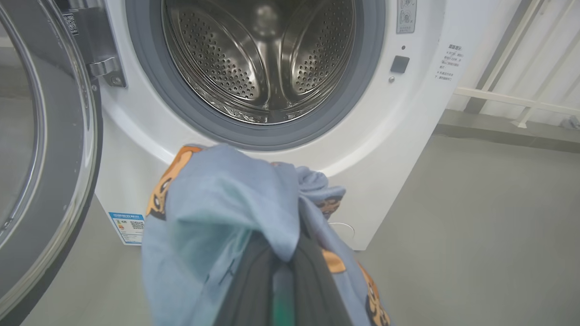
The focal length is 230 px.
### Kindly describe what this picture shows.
A gripper holds a light blue piece of fabric with orange patches in front of an open front-loading washing machine.

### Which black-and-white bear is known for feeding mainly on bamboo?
The giant panda

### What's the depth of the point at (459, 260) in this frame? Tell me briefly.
The camera depth at the point at (459, 260) is 24.5 in.

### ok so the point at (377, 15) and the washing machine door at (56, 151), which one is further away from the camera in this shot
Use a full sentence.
From the camera's viewpoint, the farther of the point at (377, 15) and the washing machine door at (56, 151) is the point at (377, 15).

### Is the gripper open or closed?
Closed on the fabric

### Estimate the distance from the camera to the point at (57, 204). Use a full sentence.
In camera coordinates, the point at (57, 204) has a depth of 7.4 in.

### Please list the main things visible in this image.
Washing machine, light blue fabric, gripper, floor

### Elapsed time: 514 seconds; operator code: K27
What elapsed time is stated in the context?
The stated elapsed time is 514 seconds.

